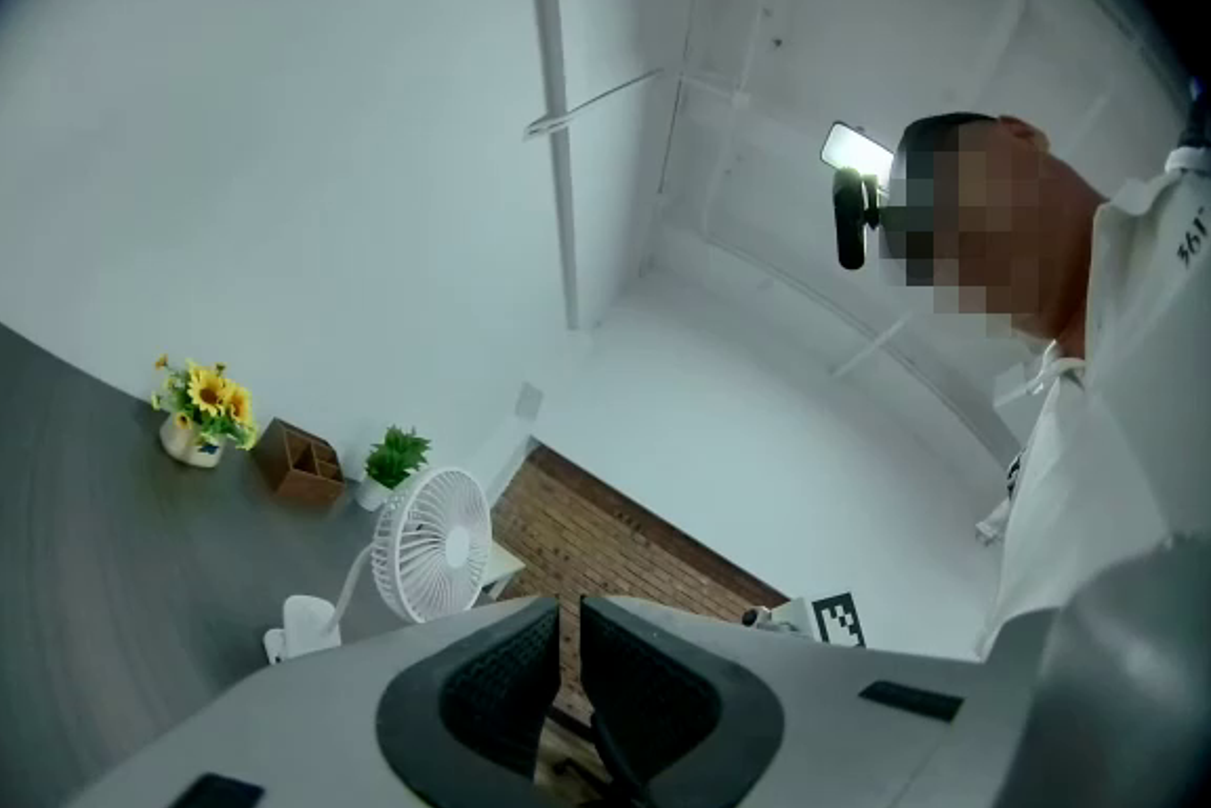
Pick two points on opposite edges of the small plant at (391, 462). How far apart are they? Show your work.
Physical span: about 20.4 cm
Opposite edges: (374, 483), (417, 433)
Apparent span = sqrt((417 - 374)^2 + (483 - 433)^2) = 66 px
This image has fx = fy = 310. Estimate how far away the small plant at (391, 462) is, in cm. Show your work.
Depth = focal length * physical span / apparent span = 310 * 20.4 / 66 = 95.8 cm
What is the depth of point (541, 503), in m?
1.965
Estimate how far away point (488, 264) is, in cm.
103.6
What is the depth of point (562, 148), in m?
0.895
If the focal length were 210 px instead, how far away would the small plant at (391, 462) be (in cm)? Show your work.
Depth = focal length * physical span / apparent span = 210 * 20.4 / 66 = 64.9 cm
